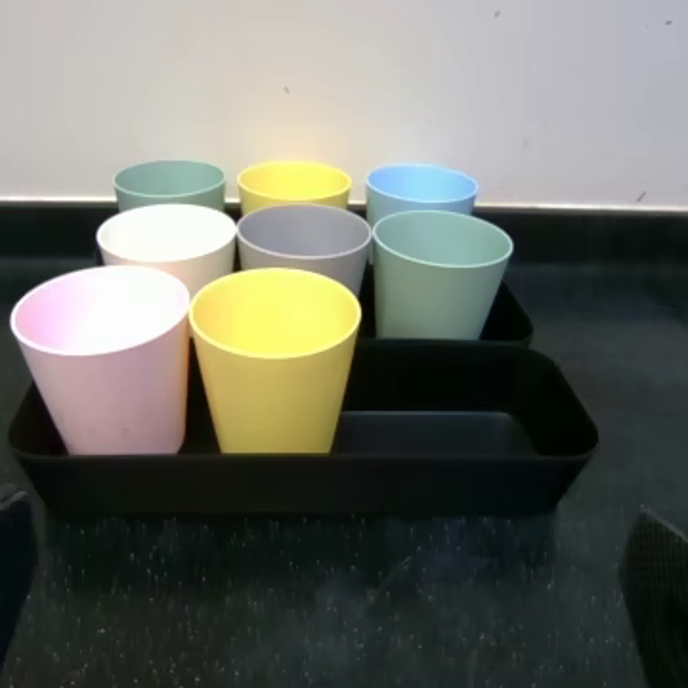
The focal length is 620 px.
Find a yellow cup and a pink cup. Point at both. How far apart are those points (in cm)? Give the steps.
Yellow cup: pixel (278, 314), depth ~ 30.0 cm
Pink cup: pixel (100, 318), depth ~ 29.1 cm
Difference in the image plane ~ 8.3 cm
Depth difference = 30.0 - 29.1 = 0.9 cm
Straight-line distance = sqrt(difference in the image plane**2 + depth difference**2) = sqrt(8.3**2 + 0.9**2) = 8.3 cm
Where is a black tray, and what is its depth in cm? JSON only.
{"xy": [469, 436], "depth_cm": 33.4}
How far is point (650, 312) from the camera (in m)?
0.449
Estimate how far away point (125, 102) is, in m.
0.441
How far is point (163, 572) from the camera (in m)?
0.260
